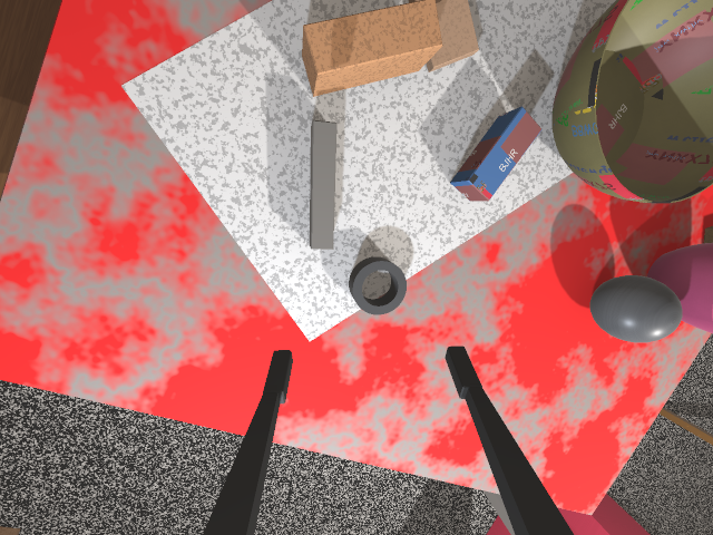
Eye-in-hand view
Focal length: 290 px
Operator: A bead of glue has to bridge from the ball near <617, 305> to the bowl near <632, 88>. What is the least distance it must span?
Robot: about 0.079 m
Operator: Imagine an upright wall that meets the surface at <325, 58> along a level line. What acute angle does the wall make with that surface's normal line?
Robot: about 0°
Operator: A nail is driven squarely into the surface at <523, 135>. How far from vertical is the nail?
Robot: about 0°
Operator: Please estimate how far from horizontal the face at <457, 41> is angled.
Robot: about 0°
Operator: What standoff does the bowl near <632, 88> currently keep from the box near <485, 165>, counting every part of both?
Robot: about 0.013 m
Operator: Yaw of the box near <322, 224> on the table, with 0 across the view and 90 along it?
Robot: about 87°
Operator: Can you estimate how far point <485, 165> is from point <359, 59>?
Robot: about 0.122 m
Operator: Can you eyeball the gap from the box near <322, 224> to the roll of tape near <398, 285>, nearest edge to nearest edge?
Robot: about 0.030 m
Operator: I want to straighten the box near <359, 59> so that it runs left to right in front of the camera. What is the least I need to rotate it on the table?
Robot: about 16°
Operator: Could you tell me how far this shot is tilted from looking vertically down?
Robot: about 17°
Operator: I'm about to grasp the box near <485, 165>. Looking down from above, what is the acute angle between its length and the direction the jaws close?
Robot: about 53°
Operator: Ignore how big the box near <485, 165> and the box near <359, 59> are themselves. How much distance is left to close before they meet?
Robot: about 0.078 m
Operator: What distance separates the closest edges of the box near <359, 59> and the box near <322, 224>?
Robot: about 0.022 m
